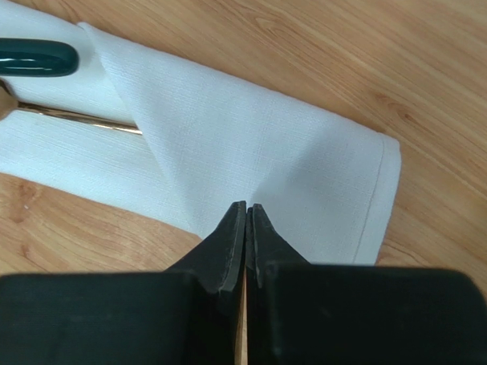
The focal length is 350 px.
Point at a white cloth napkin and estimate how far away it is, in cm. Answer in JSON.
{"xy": [238, 143], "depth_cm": 16.5}
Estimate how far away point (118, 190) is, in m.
0.178
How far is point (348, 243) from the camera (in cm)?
15.9
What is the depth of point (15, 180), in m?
0.203
